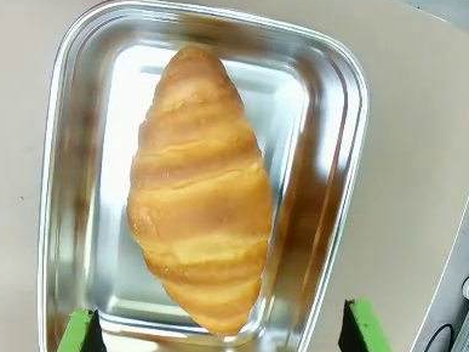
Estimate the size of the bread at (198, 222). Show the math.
Physical size ~ 12.2 cm
Edges: (189, 313), (216, 54)
Apparent size = sqrt((216 - 189)**2 + (313 - 54)**2) = 260 px
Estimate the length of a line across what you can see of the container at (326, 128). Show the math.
Physical size ~ 12.7 cm
Edges: (41, 190), (341, 225)
Apparent size = sqrt((341 - 41)**2 + (225 - 190)**2) = 302 px
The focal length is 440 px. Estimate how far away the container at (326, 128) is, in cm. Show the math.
Distance from the camera = focal length * physical size / apparent size = 440 * 12.7 / 302 = 18.5 cm
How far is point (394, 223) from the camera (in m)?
0.24
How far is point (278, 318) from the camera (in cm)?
22.9
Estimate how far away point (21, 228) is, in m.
0.23
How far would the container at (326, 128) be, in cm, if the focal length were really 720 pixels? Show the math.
Distance from the camera = focal length * physical size / apparent size = 720 * 12.7 / 302 = 30.3 cm
